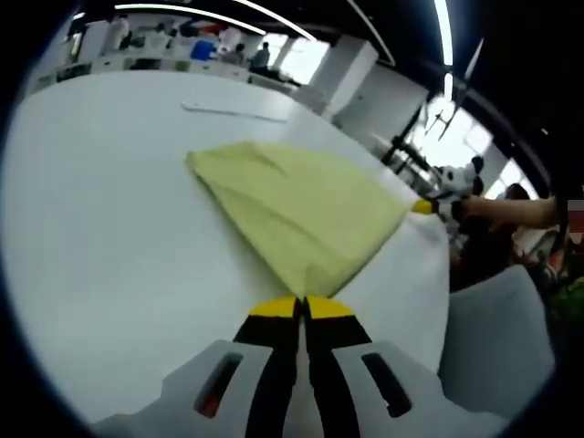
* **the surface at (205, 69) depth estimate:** 150 cm
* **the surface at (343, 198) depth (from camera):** 28 cm
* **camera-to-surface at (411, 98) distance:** 342 cm
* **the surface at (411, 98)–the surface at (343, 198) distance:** 489 cm
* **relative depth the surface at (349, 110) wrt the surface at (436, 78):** 173 cm
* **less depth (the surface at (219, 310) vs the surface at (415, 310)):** the surface at (219, 310)
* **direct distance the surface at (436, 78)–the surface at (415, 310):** 484 cm
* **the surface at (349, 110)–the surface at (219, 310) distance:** 520 cm
